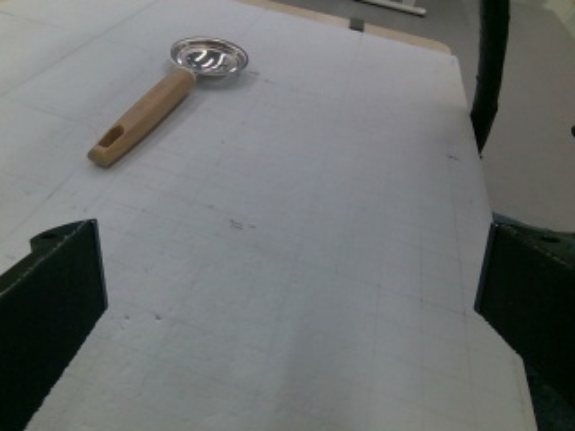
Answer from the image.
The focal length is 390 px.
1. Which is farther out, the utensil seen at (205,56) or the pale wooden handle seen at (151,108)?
Checking the utensil seen at (205,56) against the pale wooden handle seen at (151,108), the farther from the camera turns out to be the utensil.
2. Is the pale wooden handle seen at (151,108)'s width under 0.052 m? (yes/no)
yes
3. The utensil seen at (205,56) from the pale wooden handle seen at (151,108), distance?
Between the utensil seen at (205,56) and the pale wooden handle seen at (151,108), the distance is 0.111 m.
